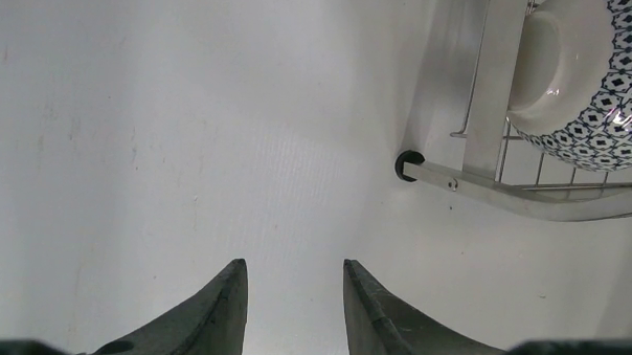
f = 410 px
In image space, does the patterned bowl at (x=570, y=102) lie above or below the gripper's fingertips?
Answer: Above.
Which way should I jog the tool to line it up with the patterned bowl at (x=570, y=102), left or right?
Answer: Right.
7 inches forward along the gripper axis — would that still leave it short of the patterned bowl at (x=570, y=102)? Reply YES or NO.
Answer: NO.
